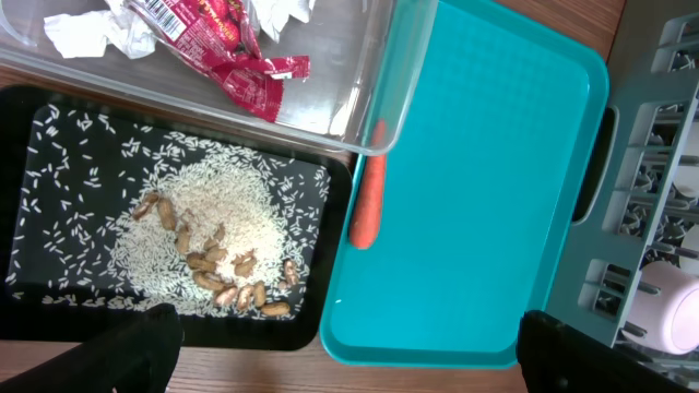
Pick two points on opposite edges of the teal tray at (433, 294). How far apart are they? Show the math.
Physical span ~ 41.6 cm
Opposite edges: (407, 364), (543, 27)
Apparent span = sqrt((543 - 407)**2 + (364 - 27)**2) = 363 px
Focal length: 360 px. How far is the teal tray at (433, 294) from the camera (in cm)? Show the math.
Distance from the camera = focal length * physical span / apparent span = 360 * 41.6 / 363 = 41.3 cm
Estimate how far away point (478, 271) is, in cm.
43.6
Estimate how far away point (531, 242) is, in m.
0.457
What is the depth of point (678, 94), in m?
0.379
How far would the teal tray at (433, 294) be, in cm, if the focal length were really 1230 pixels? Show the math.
Distance from the camera = focal length * physical span / apparent span = 1230 * 41.6 / 363 = 141.0 cm
